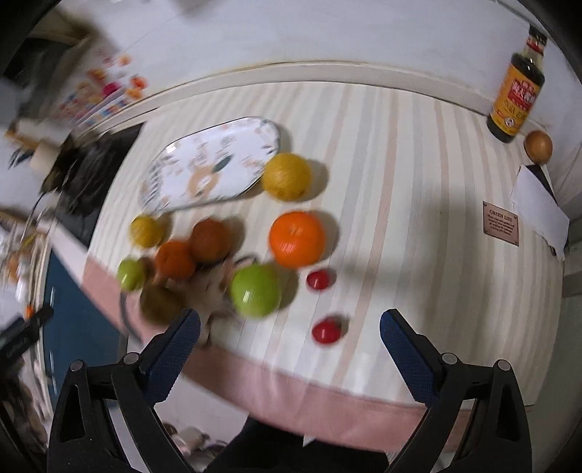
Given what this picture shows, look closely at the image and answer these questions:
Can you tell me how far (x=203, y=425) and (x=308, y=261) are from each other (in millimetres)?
1363

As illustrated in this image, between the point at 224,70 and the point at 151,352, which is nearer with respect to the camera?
the point at 151,352

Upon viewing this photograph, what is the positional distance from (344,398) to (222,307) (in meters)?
0.191

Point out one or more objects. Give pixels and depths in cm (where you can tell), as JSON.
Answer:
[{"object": "yellow citrus", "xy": [146, 230], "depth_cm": 29.6}, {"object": "brown fruit", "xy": [210, 239], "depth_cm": 25.5}, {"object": "sauce bottle", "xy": [516, 85]}, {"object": "brownish pear", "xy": [159, 299], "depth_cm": 24.7}, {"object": "patterned oval plate", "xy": [211, 163], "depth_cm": 34.1}, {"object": "small label", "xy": [501, 224]}]

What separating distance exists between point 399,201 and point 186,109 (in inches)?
20.30

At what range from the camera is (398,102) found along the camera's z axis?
0.295m

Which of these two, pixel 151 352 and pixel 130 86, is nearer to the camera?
pixel 151 352

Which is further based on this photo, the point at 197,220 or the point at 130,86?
the point at 130,86

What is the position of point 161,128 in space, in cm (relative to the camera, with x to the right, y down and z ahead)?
(-32.4, -30.1, 44.5)

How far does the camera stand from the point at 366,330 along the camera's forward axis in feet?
0.746

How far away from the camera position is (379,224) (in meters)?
0.255

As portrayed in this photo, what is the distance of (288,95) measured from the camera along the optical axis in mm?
356

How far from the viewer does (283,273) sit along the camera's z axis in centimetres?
26.9

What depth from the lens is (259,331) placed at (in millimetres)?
257

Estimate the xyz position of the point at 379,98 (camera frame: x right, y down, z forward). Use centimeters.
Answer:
(15.8, -26.0, 30.6)

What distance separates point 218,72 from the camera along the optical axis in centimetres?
38.1

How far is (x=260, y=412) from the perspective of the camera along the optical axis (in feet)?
0.746

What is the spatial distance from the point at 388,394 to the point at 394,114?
1.308 feet
